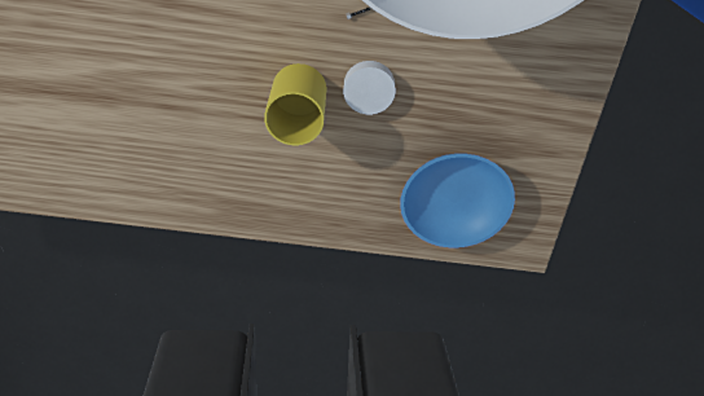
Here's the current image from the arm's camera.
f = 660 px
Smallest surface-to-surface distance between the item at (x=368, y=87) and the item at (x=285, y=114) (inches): 0.6 inches
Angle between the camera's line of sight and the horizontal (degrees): 56 degrees
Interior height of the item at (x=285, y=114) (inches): 1.9 inches
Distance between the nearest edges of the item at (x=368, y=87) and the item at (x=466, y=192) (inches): 2.3 inches
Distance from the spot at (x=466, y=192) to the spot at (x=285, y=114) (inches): 6.9 inches
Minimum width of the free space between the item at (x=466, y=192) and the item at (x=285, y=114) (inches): 3.7 inches
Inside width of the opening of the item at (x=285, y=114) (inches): 1.7 inches
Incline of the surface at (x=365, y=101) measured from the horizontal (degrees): 0 degrees
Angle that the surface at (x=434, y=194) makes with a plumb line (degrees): 90 degrees
